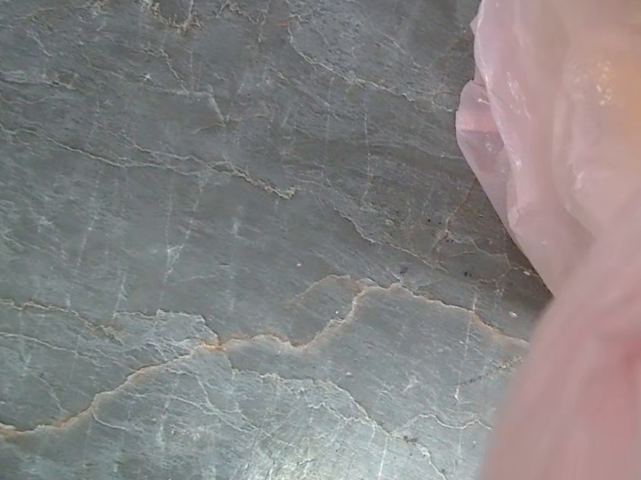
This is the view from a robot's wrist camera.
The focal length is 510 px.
- How far into the scene is the spot at (316, 388), counting from the camera? Round it. Write numbers in words.
- Twenty-two centimetres
- What is the distance between the grey veined table at (120, 120) and the spot at (330, 62), measured point to point? Round it. Write numbers in words.
- Nine centimetres
- Tell me how far it is between the spot at (240, 476) and the spot at (332, 191). Round it. Write numbers in words.
- Twelve centimetres
- Estimate how far from the lens the grey veined table at (120, 120) is. Round it. Write numbers in words.
- Twenty-four centimetres
- The spot at (390, 204): more than 36 centimetres from the lens or not?
- No
- how far away is the spot at (192, 90) from the camera in this shot
Round it. Write numbers in words.
- Twenty-four centimetres
